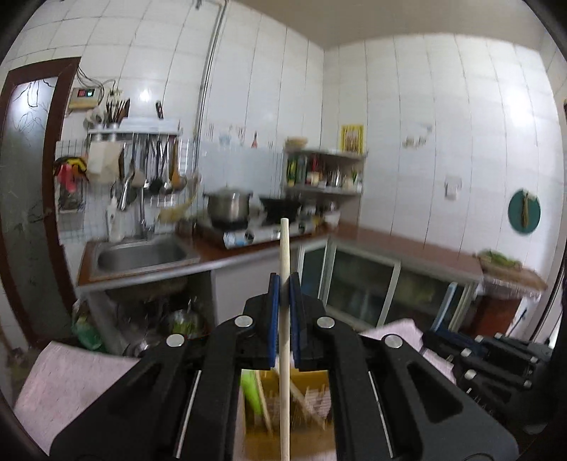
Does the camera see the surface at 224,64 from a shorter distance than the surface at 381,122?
Yes
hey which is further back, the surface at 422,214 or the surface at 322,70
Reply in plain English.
That would be the surface at 322,70.
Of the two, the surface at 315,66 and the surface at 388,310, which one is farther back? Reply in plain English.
The surface at 315,66 is the more distant one.
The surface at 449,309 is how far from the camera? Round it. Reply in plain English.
Around 99 centimeters.
